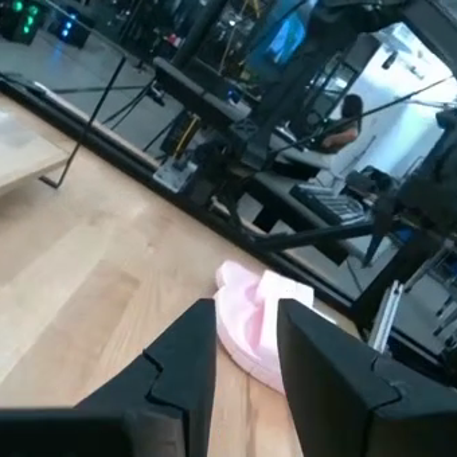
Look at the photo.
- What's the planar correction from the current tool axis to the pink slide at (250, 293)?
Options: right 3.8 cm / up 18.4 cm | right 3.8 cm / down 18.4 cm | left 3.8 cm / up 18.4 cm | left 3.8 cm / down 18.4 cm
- right 3.8 cm / down 18.4 cm
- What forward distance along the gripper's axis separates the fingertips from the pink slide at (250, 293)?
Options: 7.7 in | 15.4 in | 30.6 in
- 15.4 in
